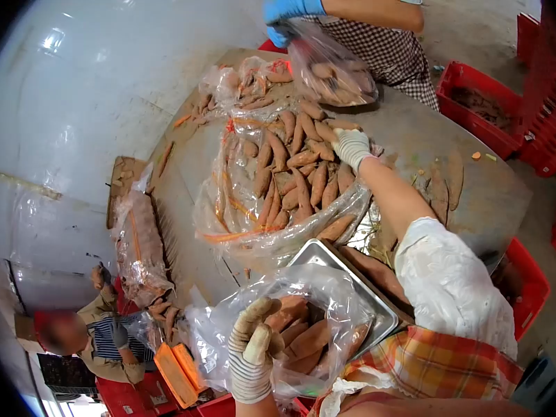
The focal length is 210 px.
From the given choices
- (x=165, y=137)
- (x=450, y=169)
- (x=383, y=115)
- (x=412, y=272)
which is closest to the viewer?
(x=412, y=272)

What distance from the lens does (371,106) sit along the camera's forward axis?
0.533 meters

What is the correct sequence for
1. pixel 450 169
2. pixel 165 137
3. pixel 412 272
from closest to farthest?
1. pixel 412 272
2. pixel 450 169
3. pixel 165 137

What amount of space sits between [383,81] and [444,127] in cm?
24.6

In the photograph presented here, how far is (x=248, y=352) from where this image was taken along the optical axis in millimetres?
218

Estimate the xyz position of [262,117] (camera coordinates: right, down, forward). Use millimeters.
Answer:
(-61, -344, 754)

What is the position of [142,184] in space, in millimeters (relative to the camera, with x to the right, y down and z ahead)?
(-925, -161, 1234)

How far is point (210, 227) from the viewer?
698mm

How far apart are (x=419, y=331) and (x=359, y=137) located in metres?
0.428

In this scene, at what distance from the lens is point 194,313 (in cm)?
70.8

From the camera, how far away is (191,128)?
1.070 m

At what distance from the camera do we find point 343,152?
0.470m

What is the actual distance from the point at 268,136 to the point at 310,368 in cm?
67.8

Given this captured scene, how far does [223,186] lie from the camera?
753 mm

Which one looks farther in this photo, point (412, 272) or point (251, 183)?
point (251, 183)

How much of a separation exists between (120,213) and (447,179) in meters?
1.338

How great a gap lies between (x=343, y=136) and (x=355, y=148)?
48mm

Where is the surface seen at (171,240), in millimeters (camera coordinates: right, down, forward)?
(-516, 153, 931)

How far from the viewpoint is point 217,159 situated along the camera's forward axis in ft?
2.605

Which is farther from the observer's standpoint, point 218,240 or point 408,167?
point 218,240

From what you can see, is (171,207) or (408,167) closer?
(408,167)

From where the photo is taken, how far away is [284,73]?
77.6 cm

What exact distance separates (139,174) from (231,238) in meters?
1.284
